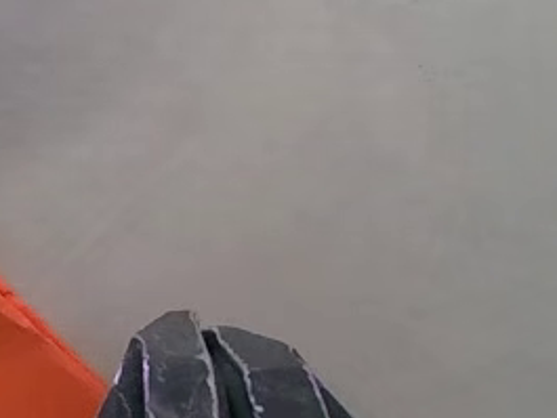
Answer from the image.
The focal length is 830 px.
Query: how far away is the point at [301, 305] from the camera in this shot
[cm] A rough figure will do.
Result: ~12 cm
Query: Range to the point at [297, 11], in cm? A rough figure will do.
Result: ~17 cm
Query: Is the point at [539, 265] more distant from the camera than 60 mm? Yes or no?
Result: yes
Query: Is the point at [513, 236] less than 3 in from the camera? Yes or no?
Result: no
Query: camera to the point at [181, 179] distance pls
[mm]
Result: ~139 mm
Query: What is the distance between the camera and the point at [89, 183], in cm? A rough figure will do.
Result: ~14 cm
